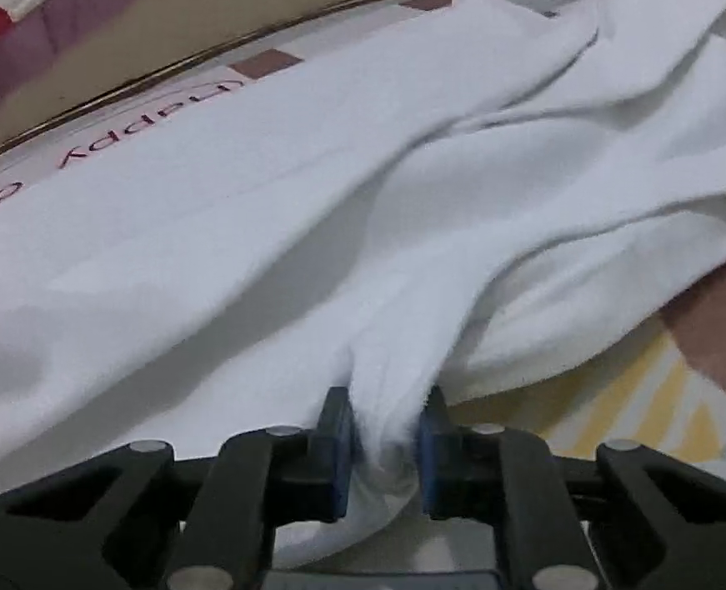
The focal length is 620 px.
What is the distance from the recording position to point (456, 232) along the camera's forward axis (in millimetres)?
218

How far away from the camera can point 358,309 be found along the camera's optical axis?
18.4cm

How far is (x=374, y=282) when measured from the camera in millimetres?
196

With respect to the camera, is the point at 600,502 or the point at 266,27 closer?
the point at 600,502

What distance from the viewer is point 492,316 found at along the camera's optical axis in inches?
7.16

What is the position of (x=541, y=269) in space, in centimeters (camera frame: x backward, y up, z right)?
(-19.3, 0.8, 5.7)

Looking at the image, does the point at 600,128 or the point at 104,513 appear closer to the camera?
the point at 104,513

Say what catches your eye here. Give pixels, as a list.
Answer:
- white garment (247, 235)

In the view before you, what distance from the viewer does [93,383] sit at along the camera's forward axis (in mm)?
146

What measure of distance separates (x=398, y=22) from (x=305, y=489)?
0.50 m

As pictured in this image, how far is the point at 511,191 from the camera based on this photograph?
0.23m

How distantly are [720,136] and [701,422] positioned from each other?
0.480 ft

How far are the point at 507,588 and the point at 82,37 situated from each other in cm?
51.7

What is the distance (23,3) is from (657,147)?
461mm

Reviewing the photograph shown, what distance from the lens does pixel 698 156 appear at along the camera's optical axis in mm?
245

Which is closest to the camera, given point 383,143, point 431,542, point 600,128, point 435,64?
point 431,542

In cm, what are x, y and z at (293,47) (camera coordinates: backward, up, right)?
(-49.8, 21.0, -6.0)

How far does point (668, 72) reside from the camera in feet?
0.88
